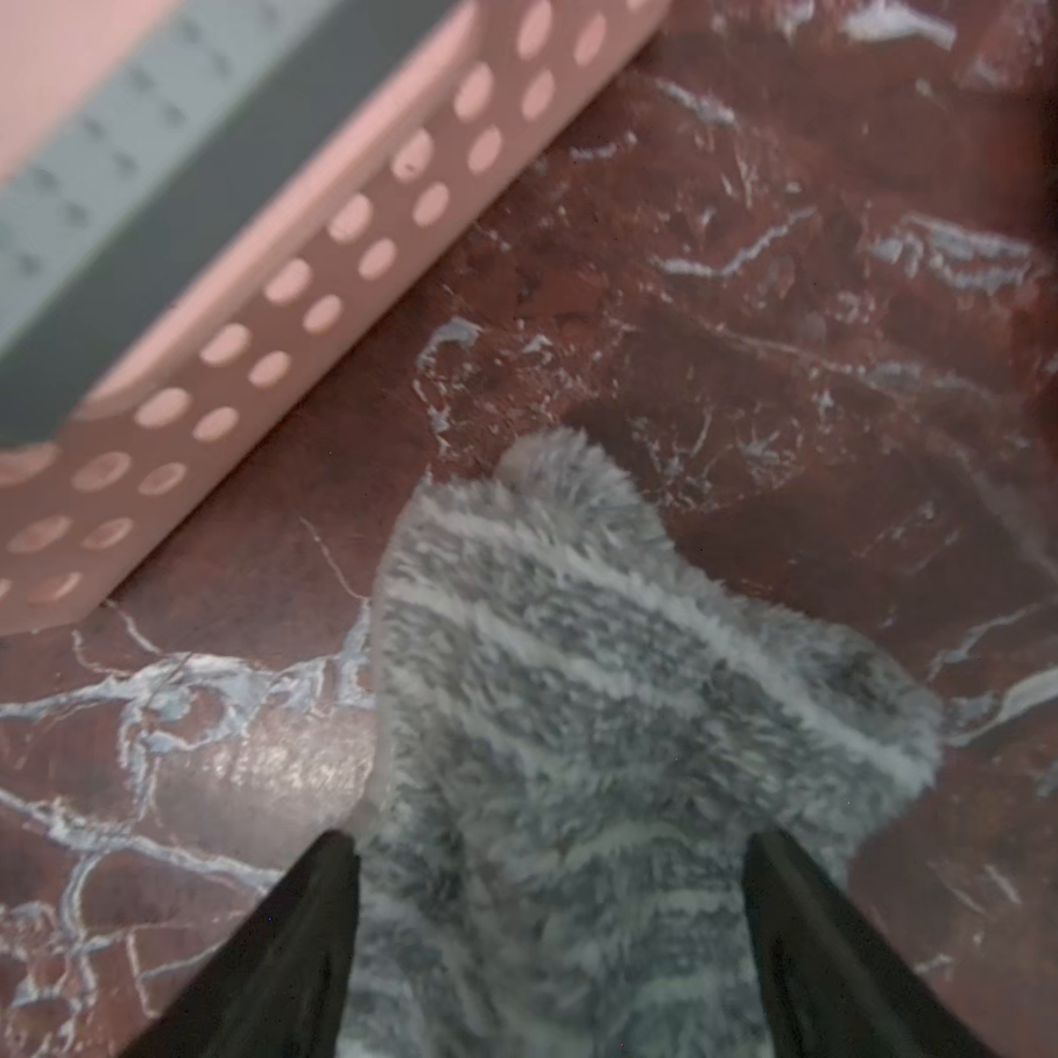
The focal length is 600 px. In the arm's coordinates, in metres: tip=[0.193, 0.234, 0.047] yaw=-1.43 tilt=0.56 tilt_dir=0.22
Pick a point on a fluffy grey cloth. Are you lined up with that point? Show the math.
Fluffy grey cloth: at (620, 718)
Spot straight below the gripper: (561, 779)
Gap right in the image ≈ 0.010 m
Gap up in the image ≈ 0.022 m
Image right, in the arm's axes = (cos(yaw), sin(yaw)) = (cos(-1.43), sin(-1.43)) = (0.140, -0.990)
Image up, in the arm's axes = (-sin(yaw), cos(yaw)) = (0.990, 0.140)
Move = gap right * image right + gap up * image up = 0.010 * (0.140, -0.990) + 0.022 * (0.990, 0.140) = (0.023, -0.007) m
Target = tip + move = (0.193, 0.234) + (0.023, -0.007) = (0.216, 0.227) m
Distance to move = sqrt(0.023^2 + (-0.007)^2) = 0.024 m
Lined up (within 0.02 m)? 0.024 >= 0.02, so no
